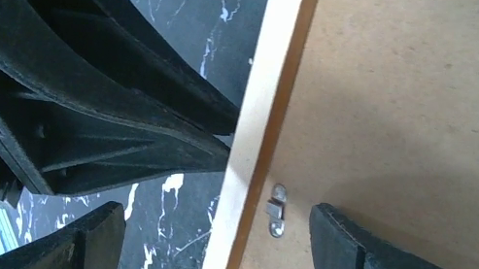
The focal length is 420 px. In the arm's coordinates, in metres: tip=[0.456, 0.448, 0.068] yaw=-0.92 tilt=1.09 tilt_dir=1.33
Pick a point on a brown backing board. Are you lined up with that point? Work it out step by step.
Brown backing board: pixel (463, 134)
Going straight down, the gripper lands at: (275, 198)
Gap right in the image: about 0.069 m
Gap up in the image: about 0.028 m
Image right, in the arm's axes = (cos(yaw), sin(yaw)) = (cos(-0.92), sin(-0.92)) = (0.606, -0.796)
Image up, in the arm's axes = (-sin(yaw), cos(yaw)) = (0.796, 0.606)
Move = gap right * image right + gap up * image up = 0.069 * (0.606, -0.796) + 0.028 * (0.796, 0.606) = (0.064, -0.038) m
Target = tip + move = (0.456, 0.448) + (0.064, -0.038) = (0.520, 0.410) m
Length of the move = sqrt(0.064^2 + (-0.038)^2) = 0.074 m
Lined up (within 0.02 m)? 0.074 >= 0.02, so no
